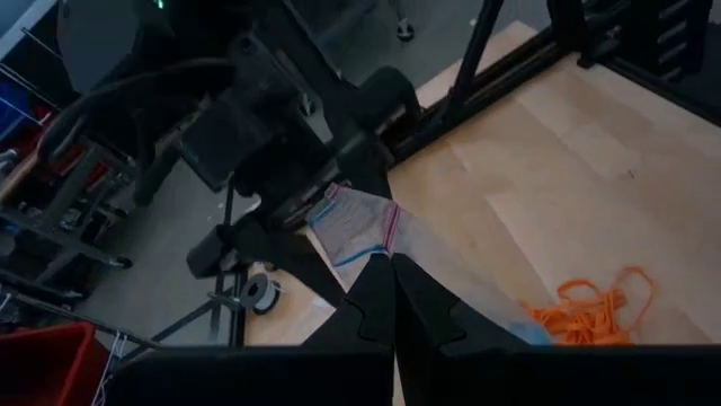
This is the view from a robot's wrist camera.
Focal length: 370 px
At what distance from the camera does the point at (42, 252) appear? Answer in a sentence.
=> Measured from the camera, the point at (42, 252) is 322.7 centimetres away.
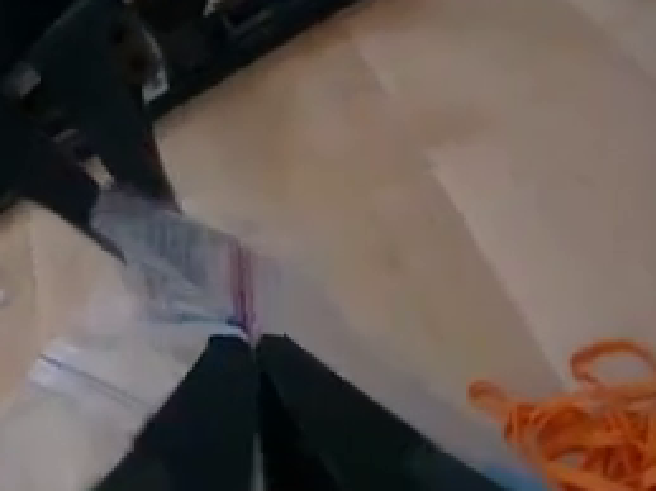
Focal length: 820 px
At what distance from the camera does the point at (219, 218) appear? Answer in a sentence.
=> Measured from the camera, the point at (219, 218) is 58.0 centimetres away.
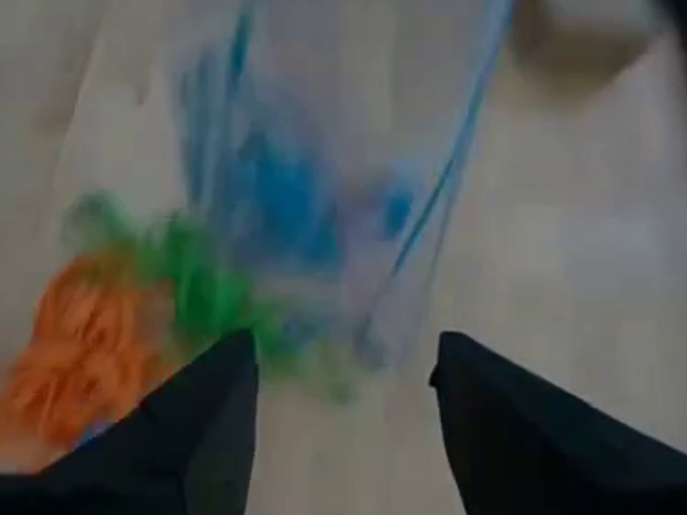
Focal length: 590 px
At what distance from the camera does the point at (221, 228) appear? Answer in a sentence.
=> Measured from the camera, the point at (221, 228) is 36.4 centimetres away.
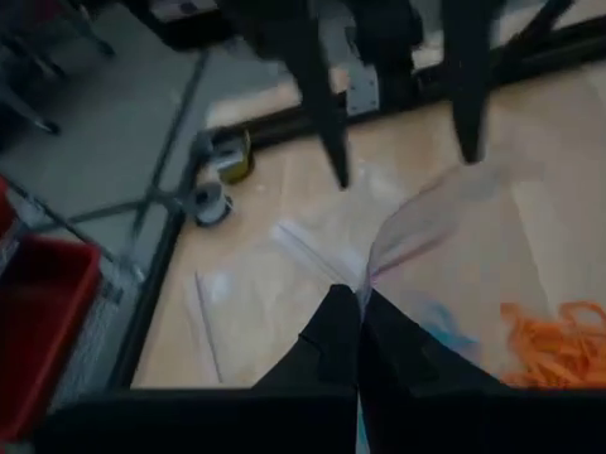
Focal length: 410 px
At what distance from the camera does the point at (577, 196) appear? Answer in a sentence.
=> Measured from the camera, the point at (577, 196) is 42.1 centimetres away.
